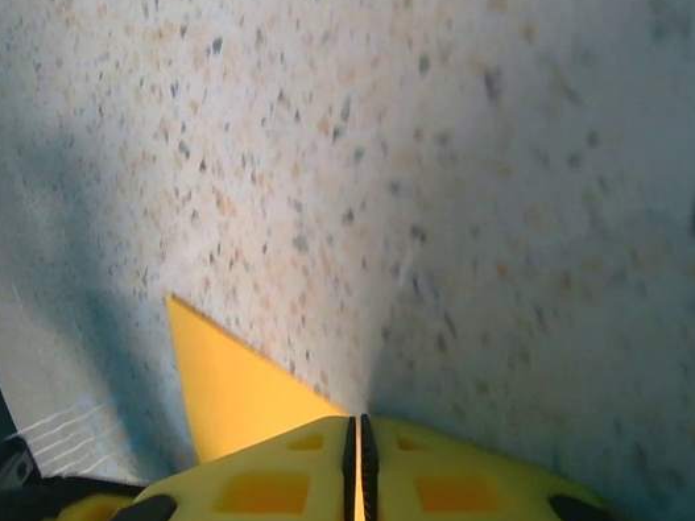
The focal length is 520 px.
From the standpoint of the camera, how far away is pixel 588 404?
62 mm

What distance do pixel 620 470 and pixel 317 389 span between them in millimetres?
58

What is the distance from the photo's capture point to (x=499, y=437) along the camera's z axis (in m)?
0.07

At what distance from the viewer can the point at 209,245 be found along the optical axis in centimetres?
12.0

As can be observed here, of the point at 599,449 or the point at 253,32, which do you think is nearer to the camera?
the point at 599,449

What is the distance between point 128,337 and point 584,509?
16.5 cm

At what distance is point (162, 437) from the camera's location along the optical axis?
195 mm

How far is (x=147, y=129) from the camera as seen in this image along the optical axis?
4.89 inches

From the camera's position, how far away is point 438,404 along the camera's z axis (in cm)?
8.1

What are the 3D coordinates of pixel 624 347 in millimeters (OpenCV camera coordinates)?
(31, 10, 57)

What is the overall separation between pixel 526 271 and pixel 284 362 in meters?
0.06

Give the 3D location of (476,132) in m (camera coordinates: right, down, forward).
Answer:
(0.016, -0.015, 0.062)

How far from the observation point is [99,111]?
0.14m

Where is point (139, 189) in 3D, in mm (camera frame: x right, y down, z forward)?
(-56, -19, 138)

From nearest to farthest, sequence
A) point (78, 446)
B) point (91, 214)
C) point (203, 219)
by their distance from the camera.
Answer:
point (203, 219)
point (91, 214)
point (78, 446)

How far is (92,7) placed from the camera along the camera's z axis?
0.12 meters

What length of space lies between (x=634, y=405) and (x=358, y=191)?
0.05 meters

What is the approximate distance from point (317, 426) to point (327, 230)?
1.26 inches

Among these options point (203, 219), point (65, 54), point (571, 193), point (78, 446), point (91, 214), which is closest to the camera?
point (571, 193)

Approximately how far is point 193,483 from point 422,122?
55 mm

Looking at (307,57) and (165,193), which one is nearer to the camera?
(307,57)

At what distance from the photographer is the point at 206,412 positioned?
6.07 inches

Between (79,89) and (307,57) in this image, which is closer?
(307,57)
